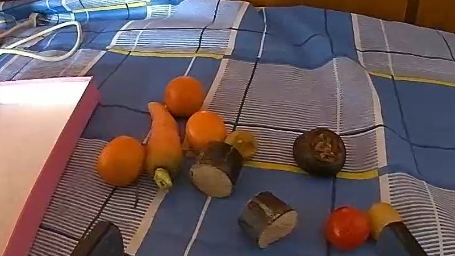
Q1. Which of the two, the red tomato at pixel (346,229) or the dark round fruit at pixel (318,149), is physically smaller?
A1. the red tomato

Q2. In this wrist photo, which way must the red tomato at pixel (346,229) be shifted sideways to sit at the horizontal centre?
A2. left

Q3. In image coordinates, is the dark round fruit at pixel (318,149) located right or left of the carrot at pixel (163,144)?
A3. right

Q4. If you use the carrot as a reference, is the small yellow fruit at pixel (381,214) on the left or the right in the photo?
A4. right

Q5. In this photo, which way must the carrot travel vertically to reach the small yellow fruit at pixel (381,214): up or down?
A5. down

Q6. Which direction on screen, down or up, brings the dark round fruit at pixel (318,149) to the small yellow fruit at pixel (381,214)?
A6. down

